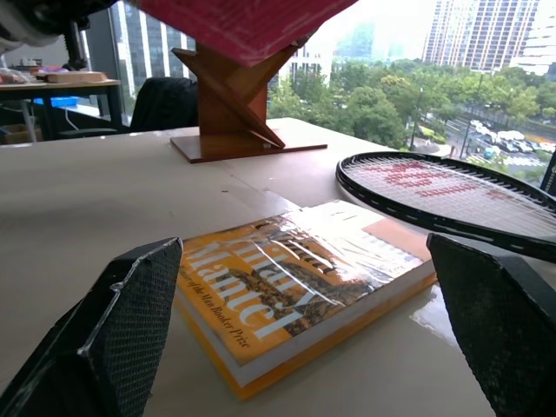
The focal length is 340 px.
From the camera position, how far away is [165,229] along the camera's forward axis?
35.7 centimetres

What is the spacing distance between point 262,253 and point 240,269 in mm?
28

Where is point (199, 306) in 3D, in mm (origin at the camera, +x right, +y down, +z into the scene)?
(-48, 64, 226)

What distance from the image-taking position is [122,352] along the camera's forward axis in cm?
6.4

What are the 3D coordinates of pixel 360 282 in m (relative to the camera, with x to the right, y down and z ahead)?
(0.064, 0.053, 0.249)

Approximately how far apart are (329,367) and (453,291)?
0.491ft

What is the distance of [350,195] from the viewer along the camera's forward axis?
0.452 metres

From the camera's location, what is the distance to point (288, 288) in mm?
242

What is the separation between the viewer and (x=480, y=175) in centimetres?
50.8

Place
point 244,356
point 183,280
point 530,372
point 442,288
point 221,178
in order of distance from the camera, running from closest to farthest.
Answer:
point 530,372
point 442,288
point 244,356
point 183,280
point 221,178

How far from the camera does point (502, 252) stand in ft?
0.251

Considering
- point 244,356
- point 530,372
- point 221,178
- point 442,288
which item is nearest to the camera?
point 530,372

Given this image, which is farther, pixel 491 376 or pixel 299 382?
pixel 299 382

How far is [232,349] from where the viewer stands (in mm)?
194

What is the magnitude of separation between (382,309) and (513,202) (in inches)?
11.50

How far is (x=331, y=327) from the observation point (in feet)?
0.727

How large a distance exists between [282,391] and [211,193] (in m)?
0.300

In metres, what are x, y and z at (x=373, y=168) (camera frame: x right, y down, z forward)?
(0.153, -0.061, 0.521)

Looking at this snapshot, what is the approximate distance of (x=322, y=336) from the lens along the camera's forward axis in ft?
0.715

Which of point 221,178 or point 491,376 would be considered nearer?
point 491,376

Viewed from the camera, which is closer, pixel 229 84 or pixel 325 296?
pixel 325 296

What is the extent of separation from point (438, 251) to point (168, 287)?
76mm

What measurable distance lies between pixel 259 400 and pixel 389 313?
0.393ft
